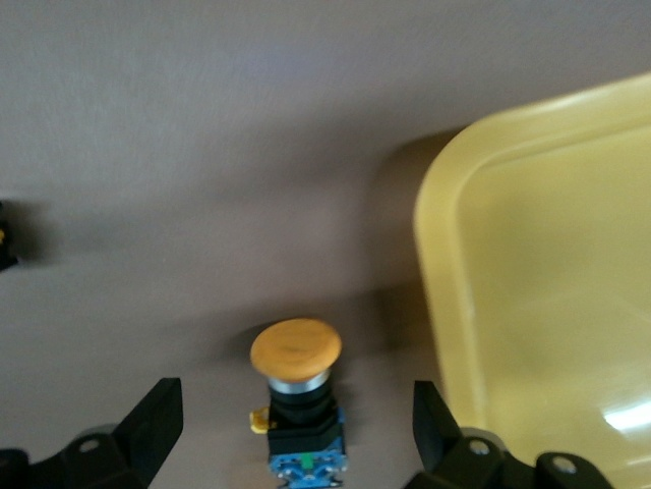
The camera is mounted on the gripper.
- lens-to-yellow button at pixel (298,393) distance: 6.6 inches
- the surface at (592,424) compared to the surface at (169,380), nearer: the surface at (169,380)
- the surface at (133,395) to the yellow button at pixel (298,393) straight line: 3.6 inches
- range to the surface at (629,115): 5.6 inches
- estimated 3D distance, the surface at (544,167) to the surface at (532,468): 4.7 inches
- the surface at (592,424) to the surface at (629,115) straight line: 6.5 inches
